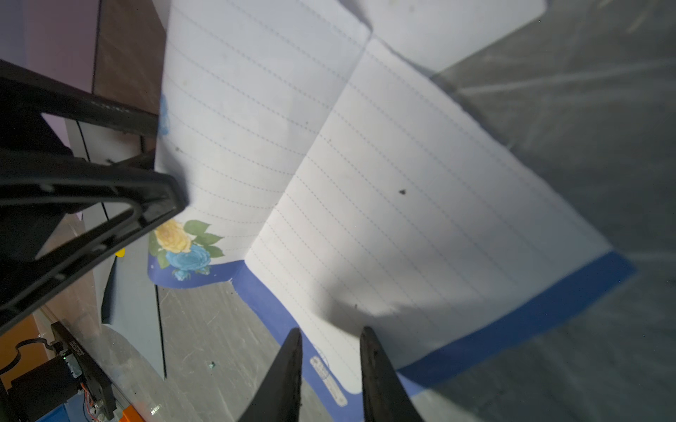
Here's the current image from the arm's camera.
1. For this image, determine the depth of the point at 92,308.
29.1cm
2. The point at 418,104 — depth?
7.0cm
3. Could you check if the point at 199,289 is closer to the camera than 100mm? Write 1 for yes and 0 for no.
0
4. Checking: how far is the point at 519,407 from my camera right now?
7.5cm
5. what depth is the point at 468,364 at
8.0cm
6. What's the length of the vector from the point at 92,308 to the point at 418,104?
41.6cm
